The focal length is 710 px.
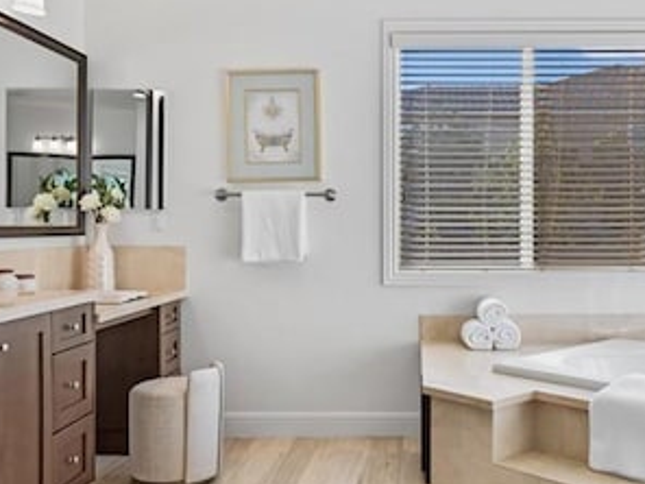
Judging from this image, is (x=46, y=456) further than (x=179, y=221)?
No

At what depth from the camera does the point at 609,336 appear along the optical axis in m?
3.52

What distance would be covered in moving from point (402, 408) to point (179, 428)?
1.21m

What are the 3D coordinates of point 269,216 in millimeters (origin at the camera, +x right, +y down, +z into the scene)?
(-256, -131, 3685)

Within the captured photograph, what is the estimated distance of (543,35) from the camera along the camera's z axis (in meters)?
3.56

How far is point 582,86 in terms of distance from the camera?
357cm

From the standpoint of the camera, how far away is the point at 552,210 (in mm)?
3612

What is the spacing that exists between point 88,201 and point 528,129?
2255mm

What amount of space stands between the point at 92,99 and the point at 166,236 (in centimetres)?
80

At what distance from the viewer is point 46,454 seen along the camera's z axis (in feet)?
8.39

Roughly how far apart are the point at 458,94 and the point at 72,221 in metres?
2.05

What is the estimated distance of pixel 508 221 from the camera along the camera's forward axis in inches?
144

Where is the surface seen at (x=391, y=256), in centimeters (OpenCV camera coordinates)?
(37, 7, 369)

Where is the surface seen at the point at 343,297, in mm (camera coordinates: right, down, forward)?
(124, 291, 3740)

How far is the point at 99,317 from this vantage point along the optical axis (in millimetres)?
2995

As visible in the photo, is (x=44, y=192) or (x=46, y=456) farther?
(x=44, y=192)

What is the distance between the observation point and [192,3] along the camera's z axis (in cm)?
380

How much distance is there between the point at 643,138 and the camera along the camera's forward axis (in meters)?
3.54

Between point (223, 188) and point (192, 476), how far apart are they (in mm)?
1465

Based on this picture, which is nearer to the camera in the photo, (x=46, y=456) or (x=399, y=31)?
(x=46, y=456)

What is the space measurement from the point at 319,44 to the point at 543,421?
223cm
